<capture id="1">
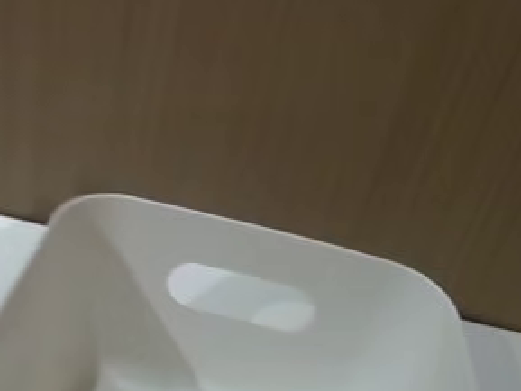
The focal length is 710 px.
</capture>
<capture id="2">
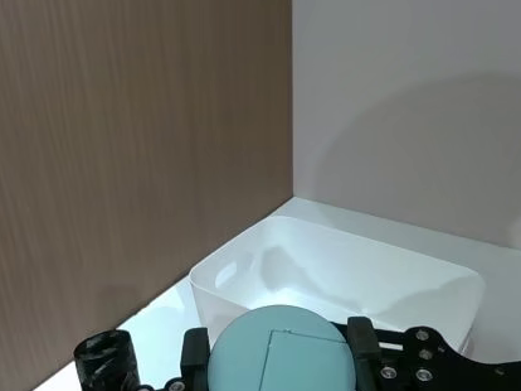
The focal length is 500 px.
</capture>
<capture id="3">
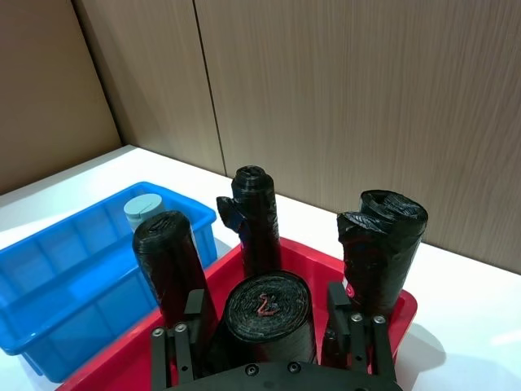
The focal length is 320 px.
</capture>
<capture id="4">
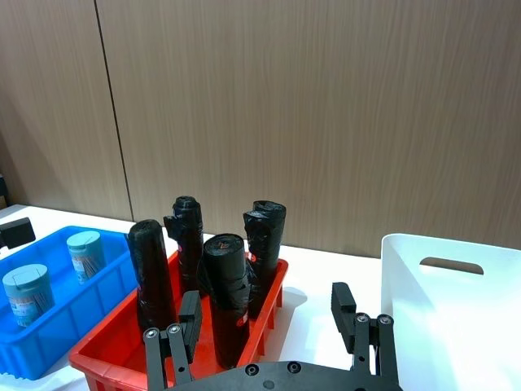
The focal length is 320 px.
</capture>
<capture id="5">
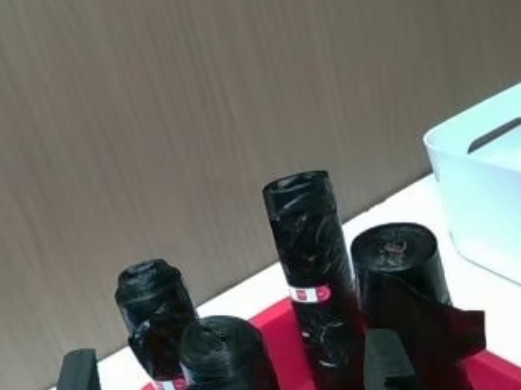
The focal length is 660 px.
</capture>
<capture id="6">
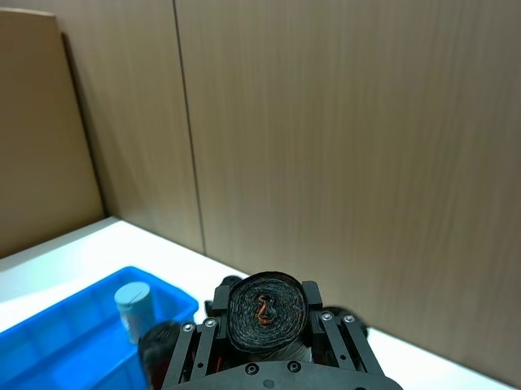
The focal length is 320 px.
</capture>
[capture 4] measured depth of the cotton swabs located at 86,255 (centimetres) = 49.9
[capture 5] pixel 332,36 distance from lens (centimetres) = 64.6
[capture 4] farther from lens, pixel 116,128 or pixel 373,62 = pixel 116,128
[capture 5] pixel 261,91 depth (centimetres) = 61.9
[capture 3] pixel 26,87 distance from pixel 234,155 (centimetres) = 48.4
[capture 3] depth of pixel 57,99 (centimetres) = 72.7
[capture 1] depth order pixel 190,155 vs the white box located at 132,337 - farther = pixel 190,155
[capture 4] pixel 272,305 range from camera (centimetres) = 39.4
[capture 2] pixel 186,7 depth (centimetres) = 65.0
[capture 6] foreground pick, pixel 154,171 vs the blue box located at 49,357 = blue box located at 49,357
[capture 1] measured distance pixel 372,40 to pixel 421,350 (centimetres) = 18.3
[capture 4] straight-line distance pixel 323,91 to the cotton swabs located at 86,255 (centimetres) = 46.4
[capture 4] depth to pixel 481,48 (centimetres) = 44.6
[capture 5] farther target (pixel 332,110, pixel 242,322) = pixel 332,110
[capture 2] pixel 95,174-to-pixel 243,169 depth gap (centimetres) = 26.1
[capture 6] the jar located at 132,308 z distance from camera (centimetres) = 44.1
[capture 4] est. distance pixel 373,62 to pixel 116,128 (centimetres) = 52.1
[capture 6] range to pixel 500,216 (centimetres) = 34.2
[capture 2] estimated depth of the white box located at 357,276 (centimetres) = 65.8
